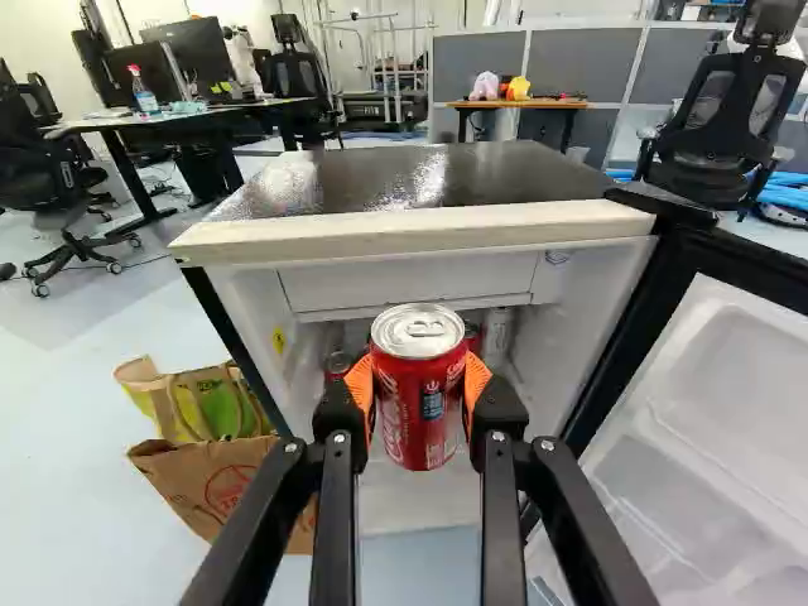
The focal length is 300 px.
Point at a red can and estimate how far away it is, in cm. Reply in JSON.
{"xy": [419, 347], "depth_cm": 16.5}
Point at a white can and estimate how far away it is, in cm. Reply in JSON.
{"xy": [498, 325], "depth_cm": 57.8}
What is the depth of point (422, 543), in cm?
75.8
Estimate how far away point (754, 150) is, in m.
1.271
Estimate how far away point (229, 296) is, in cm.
28.3
